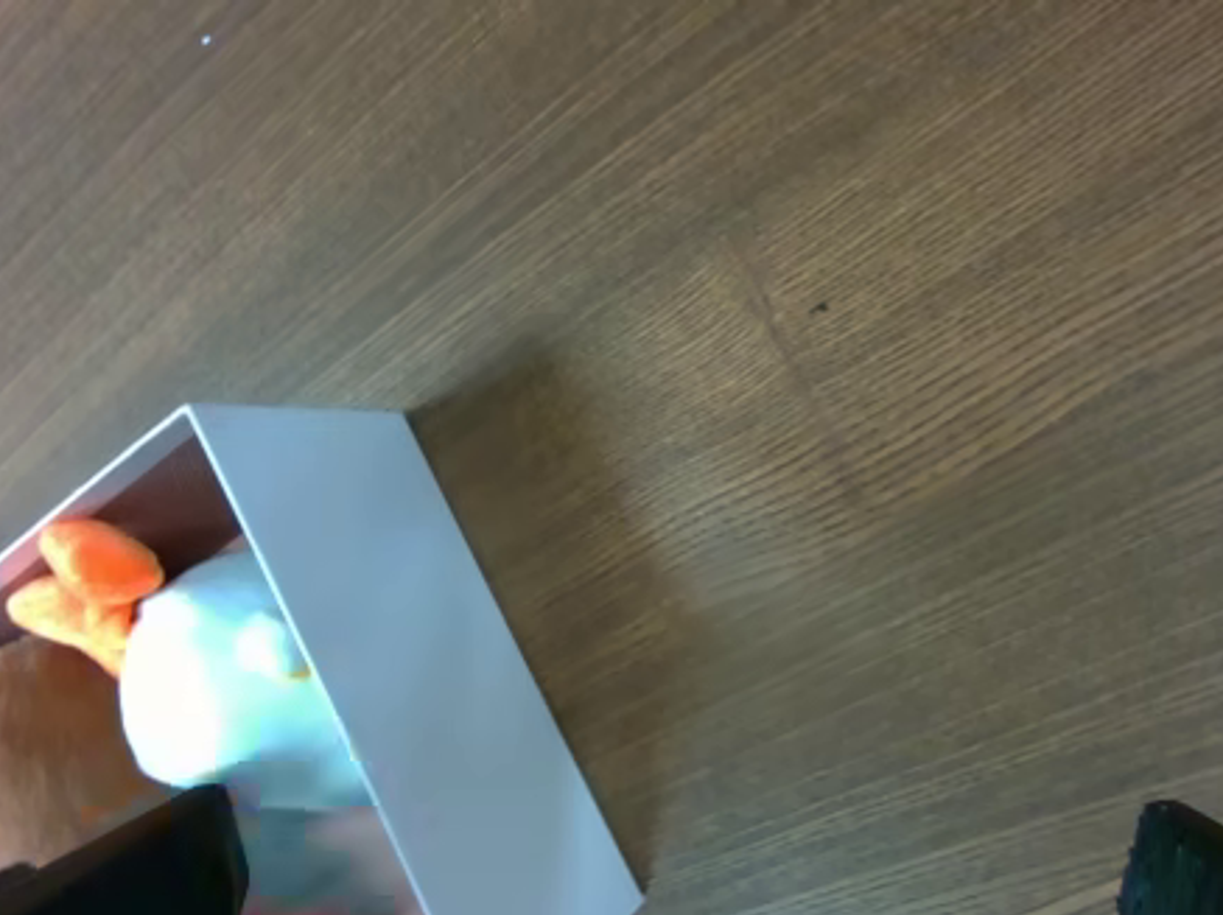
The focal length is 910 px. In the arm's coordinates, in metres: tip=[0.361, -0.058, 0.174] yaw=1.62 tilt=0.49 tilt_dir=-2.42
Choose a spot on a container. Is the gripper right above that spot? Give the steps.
Container: pixel (471, 644)
Where the gripper would land: (901, 587)
Gap right in the picture ≈ -0.135 m
Gap up in the picture ≈ -0.023 m
Picture right, in the arm's axes = (cos(yaw), sin(yaw)) = (cos(1.62), sin(1.62)) = (-0.049, 0.999)
Picture up, in the arm's axes = (-sin(yaw), cos(yaw)) = (-0.999, -0.049)
Move = gap right × picture right + gap up × picture up = -0.135 × (-0.049, 0.999) + (-0.023) × (-0.999, -0.049) = (0.030, -0.134) m
Goal = tip + move = (0.361, -0.058) + (0.030, -0.134) = (0.391, -0.192) m
Distance to move = √(0.030² + (-0.134)²) = 0.137 m
Lined up (within 0.02 m)? 0.137 ≥ 0.02, so no
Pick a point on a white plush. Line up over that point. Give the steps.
White plush: pixel (219, 686)
Where the gripper would land: (901, 587)
Gap right in the picture ≈ -0.198 m
Gap up in the picture ≈ -0.032 m
Picture right, in the arm's axes = (cos(yaw), sin(yaw)) = (cos(1.62), sin(1.62)) = (-0.049, 0.999)
Picture up, in the arm's axes = (-sin(yaw), cos(yaw)) = (-0.999, -0.049)
Move = gap right × picture right + gap up × picture up = -0.198 × (-0.049, 0.999) + (-0.032) × (-0.999, -0.049) = (0.042, -0.196) m
Goal = tip + move = (0.361, -0.058) + (0.042, -0.196) = (0.403, -0.254) m
Distance to move = √(0.042² + (-0.196)²) = 0.200 m
Lined up already (within 0.02 m)? 0.200 ≥ 0.02, so no
